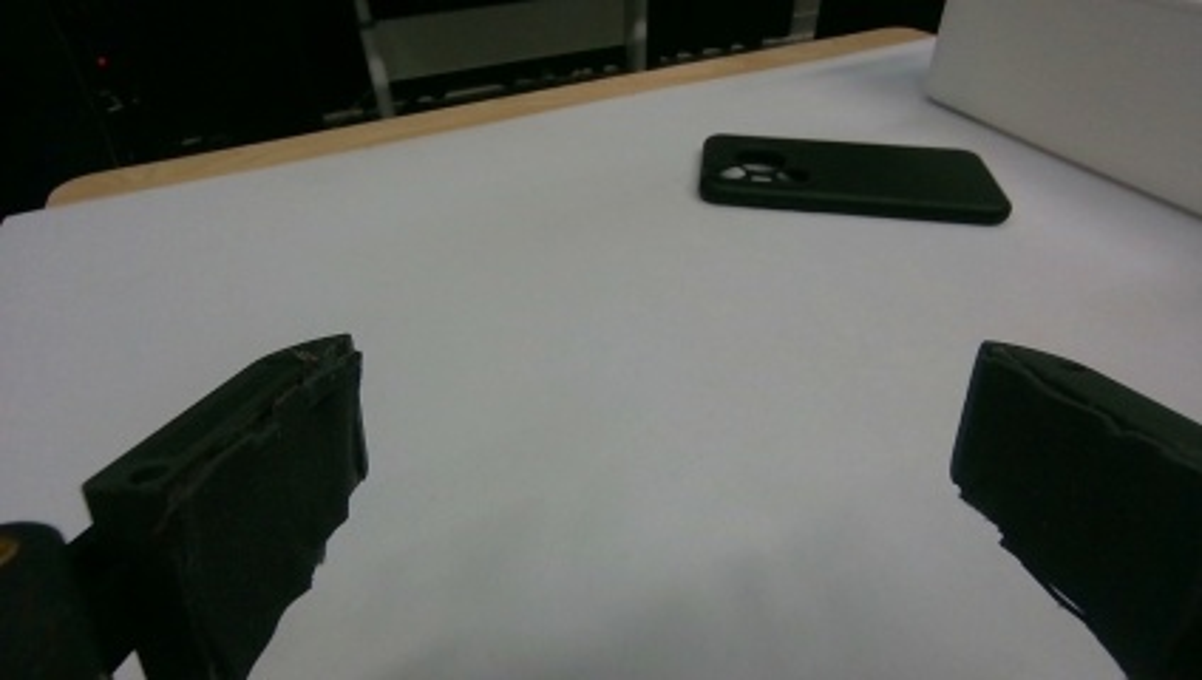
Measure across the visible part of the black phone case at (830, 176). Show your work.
Real span ≈ 16.1 cm
Edges: (701, 167), (998, 188)
Apparent span = sqrt((998 - 701)^2 + (188 - 167)^2) = 298 px
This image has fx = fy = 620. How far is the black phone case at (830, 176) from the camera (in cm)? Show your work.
Depth = focal length * real span / apparent span = 620 * 16.1 / 298 = 33.5 cm
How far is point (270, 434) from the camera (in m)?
0.068
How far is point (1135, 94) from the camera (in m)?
0.331
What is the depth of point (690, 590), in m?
0.175
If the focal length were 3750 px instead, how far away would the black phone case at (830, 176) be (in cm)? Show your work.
Depth = focal length * real span / apparent span = 3750 * 16.1 / 298 = 202.6 cm
